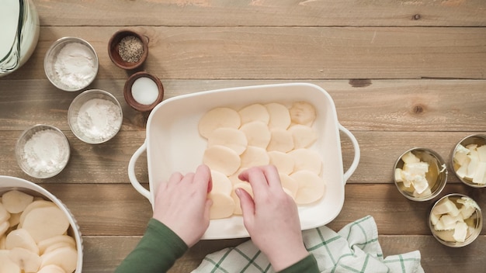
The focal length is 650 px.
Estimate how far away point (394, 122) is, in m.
1.107
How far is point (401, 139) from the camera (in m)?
1.106
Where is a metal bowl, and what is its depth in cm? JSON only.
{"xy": [430, 176], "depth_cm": 107.8}
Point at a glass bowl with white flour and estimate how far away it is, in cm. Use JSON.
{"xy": [95, 116], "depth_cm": 107.7}
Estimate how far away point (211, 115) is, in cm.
106.4
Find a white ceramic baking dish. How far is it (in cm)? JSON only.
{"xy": [190, 146], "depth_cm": 107.8}
